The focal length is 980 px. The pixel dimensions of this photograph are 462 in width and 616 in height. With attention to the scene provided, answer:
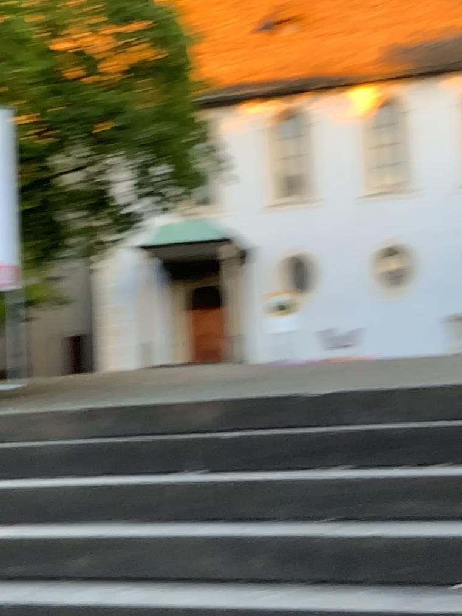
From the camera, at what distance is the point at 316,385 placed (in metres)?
4.23

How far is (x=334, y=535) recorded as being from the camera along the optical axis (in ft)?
10.1

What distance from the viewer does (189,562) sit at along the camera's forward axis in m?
3.22

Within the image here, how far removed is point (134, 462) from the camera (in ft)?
12.5

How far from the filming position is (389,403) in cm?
389

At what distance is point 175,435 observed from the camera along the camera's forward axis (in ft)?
12.9

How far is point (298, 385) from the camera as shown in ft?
14.1

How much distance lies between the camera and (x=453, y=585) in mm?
2790
